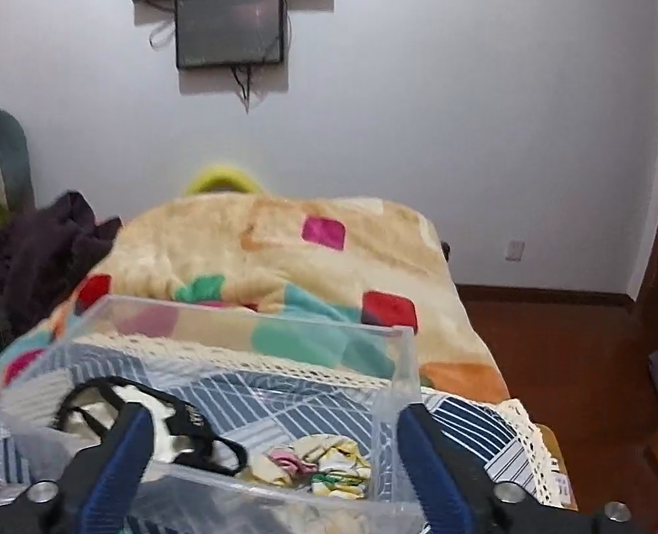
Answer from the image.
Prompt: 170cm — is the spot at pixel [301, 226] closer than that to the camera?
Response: yes

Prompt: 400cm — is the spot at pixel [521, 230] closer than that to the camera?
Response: yes

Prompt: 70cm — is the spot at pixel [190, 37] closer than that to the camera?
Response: no

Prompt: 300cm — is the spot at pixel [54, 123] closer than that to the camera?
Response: yes

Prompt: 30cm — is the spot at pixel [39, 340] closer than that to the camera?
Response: no

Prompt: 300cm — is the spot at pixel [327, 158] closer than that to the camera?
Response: yes

